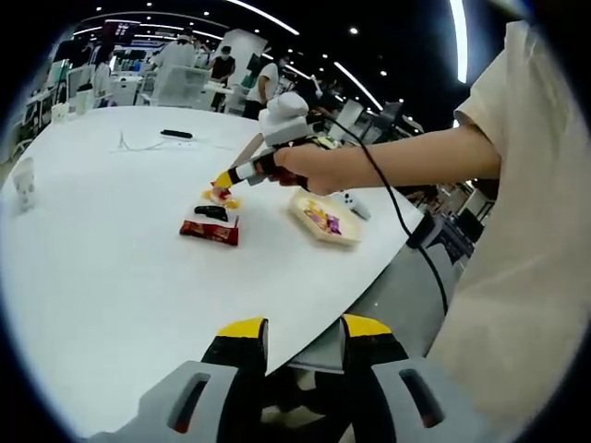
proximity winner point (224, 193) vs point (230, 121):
point (224, 193)
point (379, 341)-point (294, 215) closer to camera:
point (379, 341)
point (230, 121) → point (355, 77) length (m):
4.97
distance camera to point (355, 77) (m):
3.98
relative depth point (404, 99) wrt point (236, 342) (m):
3.59
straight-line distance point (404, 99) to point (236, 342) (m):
5.56
